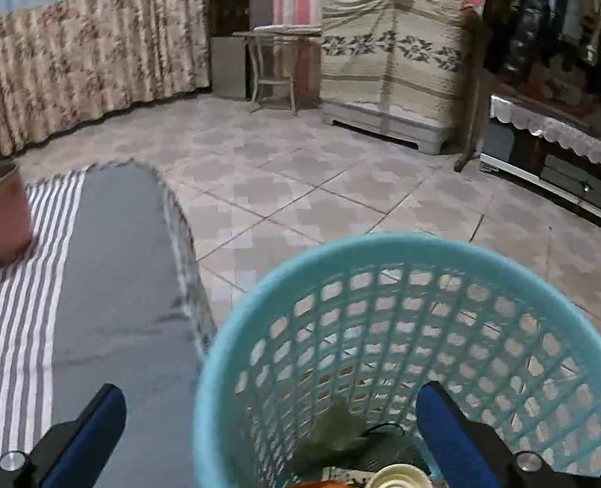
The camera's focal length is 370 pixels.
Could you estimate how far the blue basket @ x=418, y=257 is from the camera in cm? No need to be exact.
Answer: 25
